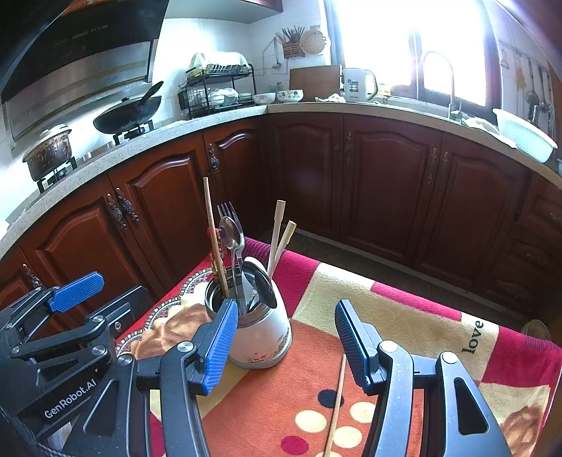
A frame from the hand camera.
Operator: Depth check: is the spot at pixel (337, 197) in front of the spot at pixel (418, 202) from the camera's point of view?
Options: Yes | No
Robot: No
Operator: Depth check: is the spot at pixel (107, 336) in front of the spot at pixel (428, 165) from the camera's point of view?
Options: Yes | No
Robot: Yes
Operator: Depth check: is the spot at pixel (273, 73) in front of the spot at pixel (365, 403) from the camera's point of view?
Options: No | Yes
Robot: No
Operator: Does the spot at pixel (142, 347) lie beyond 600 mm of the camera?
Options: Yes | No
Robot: No
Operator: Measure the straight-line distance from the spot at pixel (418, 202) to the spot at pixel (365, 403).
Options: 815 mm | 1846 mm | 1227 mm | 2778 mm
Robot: 815 mm
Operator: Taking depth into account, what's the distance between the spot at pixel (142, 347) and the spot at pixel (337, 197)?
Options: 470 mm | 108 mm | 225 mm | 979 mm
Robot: 979 mm
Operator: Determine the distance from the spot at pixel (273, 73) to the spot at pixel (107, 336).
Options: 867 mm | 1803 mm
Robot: 1803 mm
